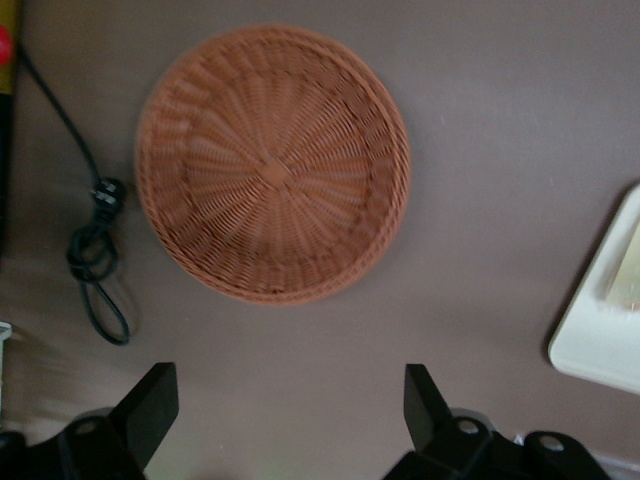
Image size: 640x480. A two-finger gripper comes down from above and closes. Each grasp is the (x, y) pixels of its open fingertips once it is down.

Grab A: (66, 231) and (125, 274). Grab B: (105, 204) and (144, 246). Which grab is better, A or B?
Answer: A

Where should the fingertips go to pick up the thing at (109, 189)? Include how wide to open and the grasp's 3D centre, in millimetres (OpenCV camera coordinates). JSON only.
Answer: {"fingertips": [[80, 223], [117, 277]], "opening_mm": 81, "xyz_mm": [-283, 8, 489]}

